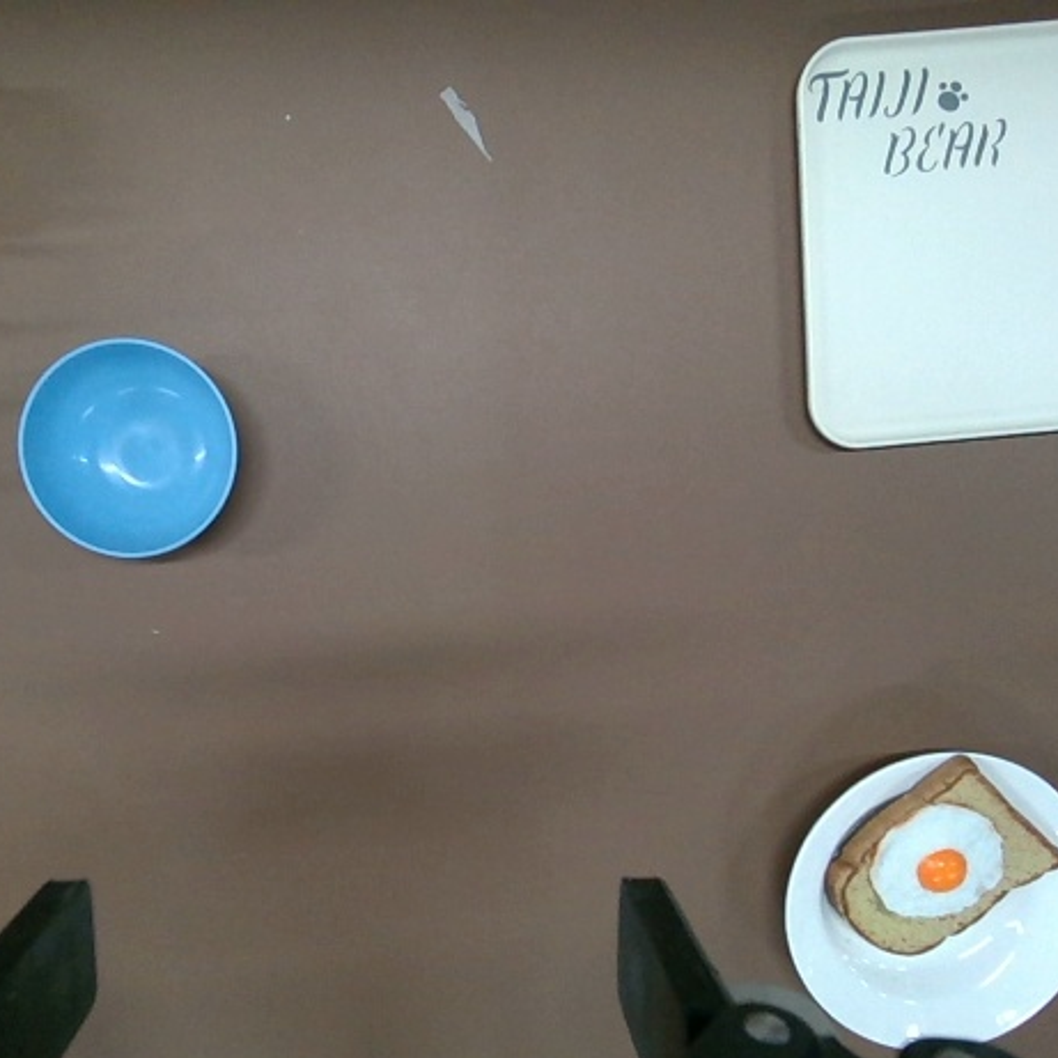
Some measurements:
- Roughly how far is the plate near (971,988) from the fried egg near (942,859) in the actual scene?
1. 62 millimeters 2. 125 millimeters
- 2. 125 millimeters
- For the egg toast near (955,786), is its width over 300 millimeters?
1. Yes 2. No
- 2. No
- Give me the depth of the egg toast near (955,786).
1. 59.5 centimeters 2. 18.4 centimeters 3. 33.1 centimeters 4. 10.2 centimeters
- 1. 59.5 centimeters
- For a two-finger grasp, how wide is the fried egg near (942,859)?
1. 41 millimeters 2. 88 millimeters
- 2. 88 millimeters
